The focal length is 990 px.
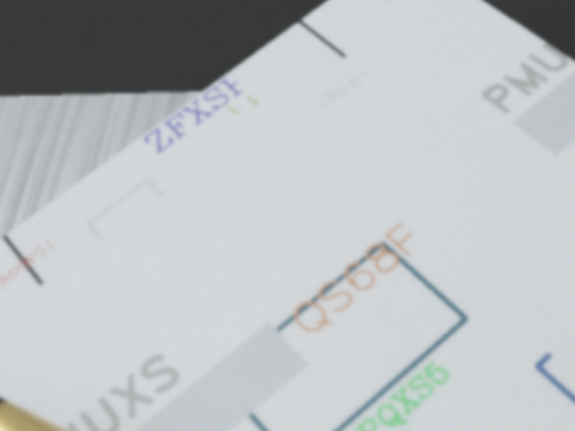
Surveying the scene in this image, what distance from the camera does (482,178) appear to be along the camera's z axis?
128 mm

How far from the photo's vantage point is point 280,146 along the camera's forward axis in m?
0.14

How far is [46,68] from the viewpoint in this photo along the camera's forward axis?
17.5 cm

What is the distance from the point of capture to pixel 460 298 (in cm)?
12.0

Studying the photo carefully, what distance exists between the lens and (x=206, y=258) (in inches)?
5.09

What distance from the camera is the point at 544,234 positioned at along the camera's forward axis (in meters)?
0.12
